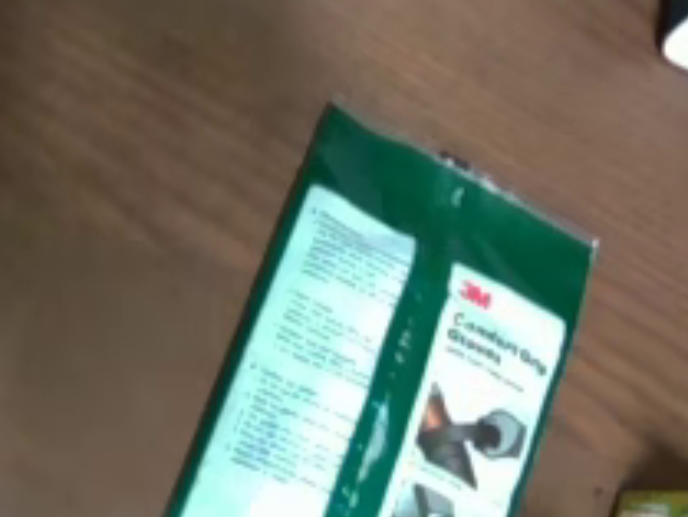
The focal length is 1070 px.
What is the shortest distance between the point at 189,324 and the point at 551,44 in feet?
0.754

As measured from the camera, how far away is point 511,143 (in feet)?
1.625

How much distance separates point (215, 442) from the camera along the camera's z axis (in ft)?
1.303

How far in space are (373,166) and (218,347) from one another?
0.344ft

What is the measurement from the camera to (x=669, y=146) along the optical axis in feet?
1.752

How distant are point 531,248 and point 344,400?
11.9cm

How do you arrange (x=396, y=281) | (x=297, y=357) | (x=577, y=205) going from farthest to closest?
(x=577, y=205) > (x=396, y=281) > (x=297, y=357)

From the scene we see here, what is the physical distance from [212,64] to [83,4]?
0.058 meters

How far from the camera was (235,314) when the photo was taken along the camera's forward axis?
1.379ft

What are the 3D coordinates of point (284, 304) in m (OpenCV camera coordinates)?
(-0.024, 0.018, 0.422)

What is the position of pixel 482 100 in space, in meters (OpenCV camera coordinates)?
(0.062, -0.073, 0.493)

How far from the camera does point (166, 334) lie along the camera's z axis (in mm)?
407

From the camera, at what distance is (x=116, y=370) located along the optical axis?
1.299ft

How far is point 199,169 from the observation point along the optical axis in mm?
427

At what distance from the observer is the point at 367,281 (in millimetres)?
438

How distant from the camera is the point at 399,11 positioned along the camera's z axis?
48.5 cm

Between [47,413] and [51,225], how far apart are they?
0.229 ft

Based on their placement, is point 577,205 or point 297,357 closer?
point 297,357

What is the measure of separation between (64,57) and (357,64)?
0.424ft

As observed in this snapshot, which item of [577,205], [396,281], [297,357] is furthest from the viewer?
[577,205]

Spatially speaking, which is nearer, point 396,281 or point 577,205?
point 396,281

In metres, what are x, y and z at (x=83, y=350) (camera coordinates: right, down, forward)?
(-0.097, 0.034, 0.393)

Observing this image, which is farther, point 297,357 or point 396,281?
point 396,281
